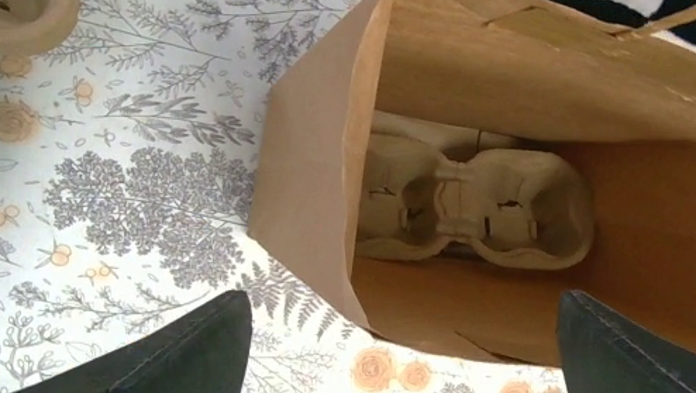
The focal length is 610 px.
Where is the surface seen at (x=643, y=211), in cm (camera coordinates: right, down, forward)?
(20.6, 1.1, 40.1)

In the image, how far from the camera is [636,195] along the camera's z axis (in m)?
0.410

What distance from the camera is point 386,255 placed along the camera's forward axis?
17.24 inches

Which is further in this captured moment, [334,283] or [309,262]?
[309,262]

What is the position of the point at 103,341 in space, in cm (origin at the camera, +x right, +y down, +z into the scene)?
(-17.6, 10.6, 45.9)

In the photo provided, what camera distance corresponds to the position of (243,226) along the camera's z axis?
48.6cm

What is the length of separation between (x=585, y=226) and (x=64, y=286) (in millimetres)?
387

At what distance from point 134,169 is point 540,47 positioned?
32.1 centimetres

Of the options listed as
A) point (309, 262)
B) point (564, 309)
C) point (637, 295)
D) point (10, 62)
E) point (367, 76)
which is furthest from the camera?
point (10, 62)

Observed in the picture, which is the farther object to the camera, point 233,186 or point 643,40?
point 233,186

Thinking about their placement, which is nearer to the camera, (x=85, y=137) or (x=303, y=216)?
(x=303, y=216)

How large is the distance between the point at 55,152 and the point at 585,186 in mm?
392

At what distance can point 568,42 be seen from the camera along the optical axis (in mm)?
239

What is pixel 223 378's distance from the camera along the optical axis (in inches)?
5.02

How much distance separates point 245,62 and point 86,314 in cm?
22.1

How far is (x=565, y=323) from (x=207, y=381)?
0.079 m

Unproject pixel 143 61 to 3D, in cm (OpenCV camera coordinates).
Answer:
(-14.8, -9.9, 46.7)

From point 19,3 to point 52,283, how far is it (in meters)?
0.189

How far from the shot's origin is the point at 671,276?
0.371 metres

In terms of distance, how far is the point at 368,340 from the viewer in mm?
512

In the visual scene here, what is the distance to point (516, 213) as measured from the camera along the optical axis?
1.625ft

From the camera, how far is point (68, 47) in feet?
1.488

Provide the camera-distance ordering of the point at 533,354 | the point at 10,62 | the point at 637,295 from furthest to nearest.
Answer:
the point at 10,62
the point at 637,295
the point at 533,354
